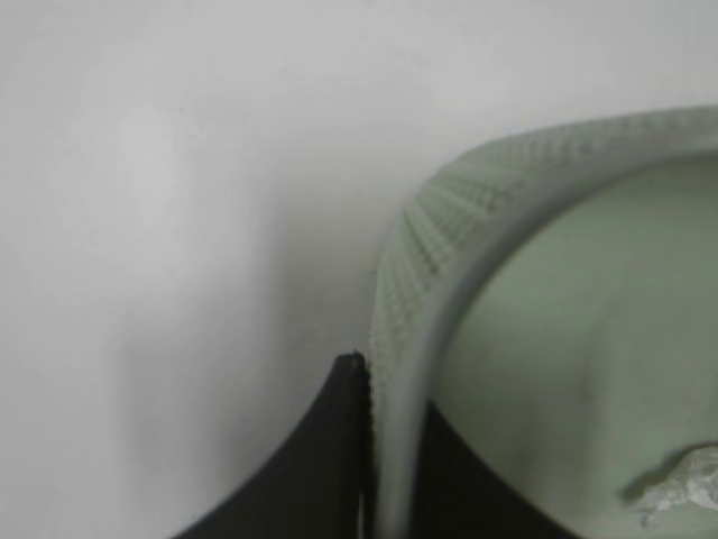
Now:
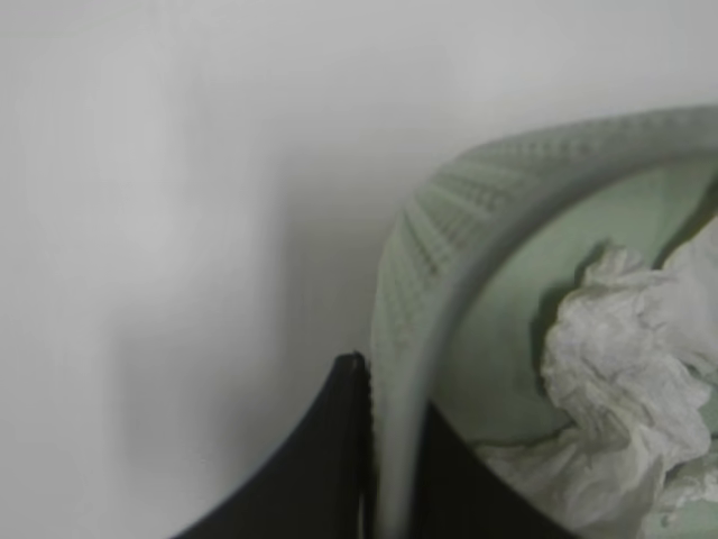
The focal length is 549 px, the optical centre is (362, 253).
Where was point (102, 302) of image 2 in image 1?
[107, 216]
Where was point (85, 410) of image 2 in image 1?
[91, 321]
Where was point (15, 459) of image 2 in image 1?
[22, 370]
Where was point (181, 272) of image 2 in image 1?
[181, 187]
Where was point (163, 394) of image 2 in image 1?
[165, 306]
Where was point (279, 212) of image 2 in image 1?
[273, 131]
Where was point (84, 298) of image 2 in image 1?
[90, 211]
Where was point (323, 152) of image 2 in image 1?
[312, 74]
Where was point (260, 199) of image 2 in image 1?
[255, 118]
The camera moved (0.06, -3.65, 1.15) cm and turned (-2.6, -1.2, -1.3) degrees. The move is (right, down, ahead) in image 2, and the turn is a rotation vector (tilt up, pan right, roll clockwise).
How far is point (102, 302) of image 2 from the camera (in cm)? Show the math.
Match in image 1: (107, 216)
Lens distortion: small
Without the rotation = (107, 216) rotated by (2.6, 1.2, 1.3) degrees = (121, 186)
Parallax in y = 186 - 302 = -116 px
Pixels from centre = 186 - 253 = -67 px
Depth = (focal length × move down - pixels from centre × move ahead) / parallax = (549 × (-3.65) - (-67) × 1.15) / (-116) = (-2003.85 - (-77.05)) / (-116) = -1926.8 / (-116) = 16.6 cm
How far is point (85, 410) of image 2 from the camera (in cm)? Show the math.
Match in image 1: (91, 321)
Lens distortion: small
Without the rotation = (91, 321) rotated by (2.6, 1.2, 1.3) degrees = (105, 289)
Parallax in y = 289 - 410 = -121 px
Pixels from centre = 289 - 253 = 36 px
Depth = (focal length × move down - pixels from centre × move ahead) / parallax = (549 × (-3.65) - 36 × 1.15) / (-121) = (-2003.85 - 41.4) / (-121) = -2045.25 / (-121) = 16.9 cm
